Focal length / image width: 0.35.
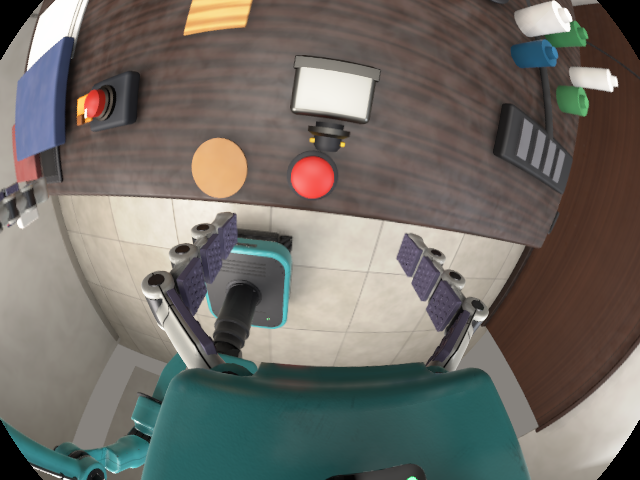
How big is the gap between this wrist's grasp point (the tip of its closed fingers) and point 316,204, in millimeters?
179

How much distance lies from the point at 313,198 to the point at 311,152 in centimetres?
6.6

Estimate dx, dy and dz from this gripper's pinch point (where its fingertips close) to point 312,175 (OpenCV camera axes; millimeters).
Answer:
(-11, -83, 132)

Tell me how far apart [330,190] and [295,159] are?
0.216ft

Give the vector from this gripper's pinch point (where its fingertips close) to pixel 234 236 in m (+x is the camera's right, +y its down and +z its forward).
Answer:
(-0.058, 0.000, -0.011)

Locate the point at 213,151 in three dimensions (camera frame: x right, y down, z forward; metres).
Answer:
(-0.150, -0.125, 0.270)

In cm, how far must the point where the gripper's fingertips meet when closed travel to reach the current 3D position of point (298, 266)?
116.0

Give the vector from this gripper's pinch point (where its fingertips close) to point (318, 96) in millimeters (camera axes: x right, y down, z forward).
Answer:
(-3, -167, 73)

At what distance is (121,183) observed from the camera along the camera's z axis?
28.1 cm

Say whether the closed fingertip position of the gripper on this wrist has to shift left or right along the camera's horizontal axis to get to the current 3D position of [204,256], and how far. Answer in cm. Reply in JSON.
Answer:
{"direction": "left", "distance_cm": 5.8}

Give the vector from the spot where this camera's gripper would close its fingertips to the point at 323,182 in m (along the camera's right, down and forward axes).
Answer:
(0.004, -0.074, 0.137)

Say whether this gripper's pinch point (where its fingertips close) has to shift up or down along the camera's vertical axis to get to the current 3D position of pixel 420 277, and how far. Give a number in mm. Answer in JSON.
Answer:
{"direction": "down", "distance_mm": 25}

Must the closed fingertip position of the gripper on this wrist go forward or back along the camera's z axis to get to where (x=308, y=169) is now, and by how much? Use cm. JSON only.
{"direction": "forward", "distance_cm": 12.8}

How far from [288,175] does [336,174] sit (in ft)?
0.218

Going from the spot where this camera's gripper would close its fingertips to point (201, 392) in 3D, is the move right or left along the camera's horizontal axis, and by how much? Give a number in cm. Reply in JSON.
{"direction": "left", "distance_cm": 2.4}

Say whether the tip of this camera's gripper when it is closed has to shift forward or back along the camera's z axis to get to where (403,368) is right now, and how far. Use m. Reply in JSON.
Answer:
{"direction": "back", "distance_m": 0.102}

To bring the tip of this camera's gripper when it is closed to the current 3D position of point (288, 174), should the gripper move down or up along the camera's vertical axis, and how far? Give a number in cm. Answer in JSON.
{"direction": "up", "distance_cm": 8.8}

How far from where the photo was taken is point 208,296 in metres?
1.088

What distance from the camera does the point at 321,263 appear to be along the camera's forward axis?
128.6cm

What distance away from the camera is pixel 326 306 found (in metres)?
1.463
